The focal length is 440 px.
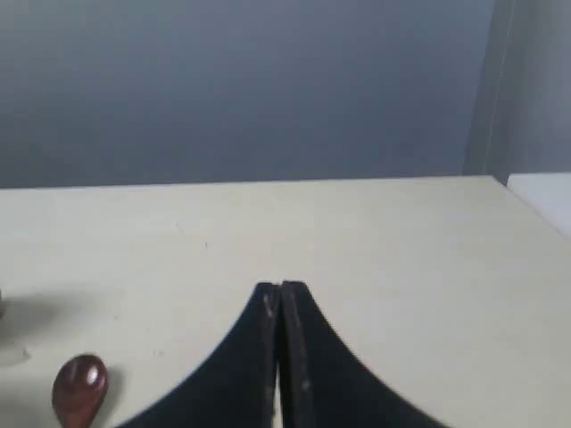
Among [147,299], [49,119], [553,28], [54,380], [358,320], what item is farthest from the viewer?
[49,119]

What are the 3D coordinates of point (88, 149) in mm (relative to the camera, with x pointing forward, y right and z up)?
(906, -400, 95)

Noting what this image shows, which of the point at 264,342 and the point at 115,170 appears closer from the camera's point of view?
the point at 264,342

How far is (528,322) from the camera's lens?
1.367 feet

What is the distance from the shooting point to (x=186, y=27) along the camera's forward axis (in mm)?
830

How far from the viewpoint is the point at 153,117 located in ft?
2.92

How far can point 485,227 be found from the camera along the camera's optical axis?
575 millimetres

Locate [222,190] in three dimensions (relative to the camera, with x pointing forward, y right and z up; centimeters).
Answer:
(69.5, -9.8, 0.8)

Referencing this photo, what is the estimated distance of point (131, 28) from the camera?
0.82 m

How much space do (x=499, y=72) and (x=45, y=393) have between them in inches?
36.49

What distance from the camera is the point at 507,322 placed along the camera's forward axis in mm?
417

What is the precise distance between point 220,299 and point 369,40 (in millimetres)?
640

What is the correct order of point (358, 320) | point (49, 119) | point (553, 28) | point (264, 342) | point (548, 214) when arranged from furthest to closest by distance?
point (49, 119) > point (553, 28) > point (548, 214) > point (358, 320) > point (264, 342)

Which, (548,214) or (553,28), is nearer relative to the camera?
(548,214)

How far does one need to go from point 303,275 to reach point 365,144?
21.60 inches

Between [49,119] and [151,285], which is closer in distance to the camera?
[151,285]

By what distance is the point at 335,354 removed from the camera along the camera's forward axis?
0.266 feet

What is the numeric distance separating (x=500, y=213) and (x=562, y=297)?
0.586 ft

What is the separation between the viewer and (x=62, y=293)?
0.47 m

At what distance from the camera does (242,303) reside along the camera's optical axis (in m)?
0.45

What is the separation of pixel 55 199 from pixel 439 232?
562mm

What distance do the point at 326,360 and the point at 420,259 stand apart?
463 millimetres

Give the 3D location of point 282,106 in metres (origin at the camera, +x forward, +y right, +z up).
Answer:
(0.912, -0.004, 0.185)
